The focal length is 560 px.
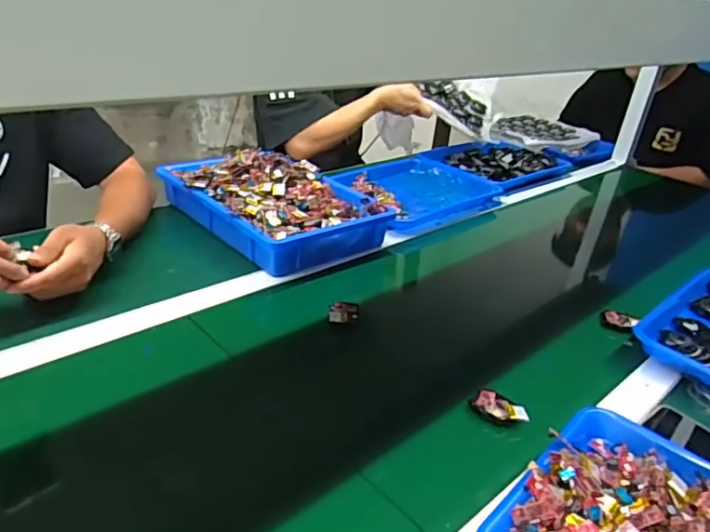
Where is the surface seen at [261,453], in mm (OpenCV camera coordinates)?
(-151, 299, 888)

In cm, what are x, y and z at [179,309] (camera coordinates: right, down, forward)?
(-22.4, 5.5, 70.5)

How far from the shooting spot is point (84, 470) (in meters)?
0.802

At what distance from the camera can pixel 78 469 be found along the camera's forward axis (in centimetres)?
79.9

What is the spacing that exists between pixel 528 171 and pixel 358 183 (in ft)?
1.420

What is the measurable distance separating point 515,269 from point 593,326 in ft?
4.055

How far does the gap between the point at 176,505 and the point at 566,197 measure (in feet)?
4.645

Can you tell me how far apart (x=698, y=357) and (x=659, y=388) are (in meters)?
0.058

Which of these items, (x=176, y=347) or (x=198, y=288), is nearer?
(x=176, y=347)

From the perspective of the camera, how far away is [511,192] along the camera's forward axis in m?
1.190

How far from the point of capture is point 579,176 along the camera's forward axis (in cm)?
142.2

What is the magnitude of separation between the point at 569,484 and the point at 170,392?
62.0cm

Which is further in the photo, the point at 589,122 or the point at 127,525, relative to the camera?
the point at 589,122

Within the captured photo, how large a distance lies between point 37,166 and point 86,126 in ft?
0.320

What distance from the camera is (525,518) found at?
0.445m

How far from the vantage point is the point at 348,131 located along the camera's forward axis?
1.253 m

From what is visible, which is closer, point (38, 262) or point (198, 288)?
point (38, 262)

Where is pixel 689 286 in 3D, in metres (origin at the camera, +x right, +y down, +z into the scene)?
(0.487, 0.030, 0.836)

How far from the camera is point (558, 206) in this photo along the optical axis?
71.18 inches

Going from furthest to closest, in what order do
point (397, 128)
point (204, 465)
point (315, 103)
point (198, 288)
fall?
point (397, 128) > point (315, 103) > point (204, 465) > point (198, 288)

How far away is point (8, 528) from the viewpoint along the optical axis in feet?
2.371

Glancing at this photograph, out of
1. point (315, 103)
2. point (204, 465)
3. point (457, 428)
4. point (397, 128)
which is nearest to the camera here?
point (457, 428)

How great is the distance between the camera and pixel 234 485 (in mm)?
874
